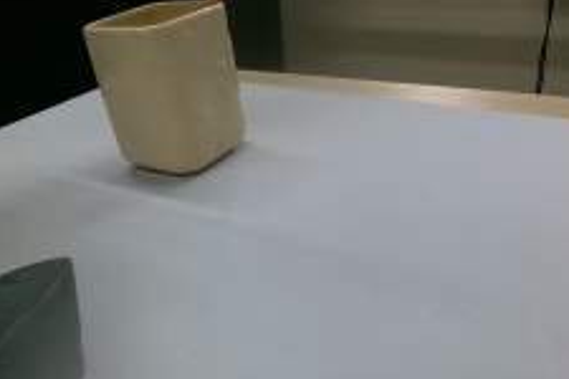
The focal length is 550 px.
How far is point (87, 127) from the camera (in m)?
0.549
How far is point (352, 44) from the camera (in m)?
1.678
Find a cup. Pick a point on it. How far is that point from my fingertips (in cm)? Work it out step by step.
Where the fingertips would meet: at (331, 273), depth ≈ 11.2 cm
Cup: at (160, 46), depth ≈ 35.7 cm
Forward = object depth − fingertip depth = 35.7 − 11.2 = 24.5 cm
Right of the fingertips ≈ -9.1 cm
Down from the fingertips ≈ -13.3 cm
Distance = √(forward² + right² + down²) = √(24.5² + (-9.1)² + (-13.3)²) = 29.3 cm
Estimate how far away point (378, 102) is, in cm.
48.7
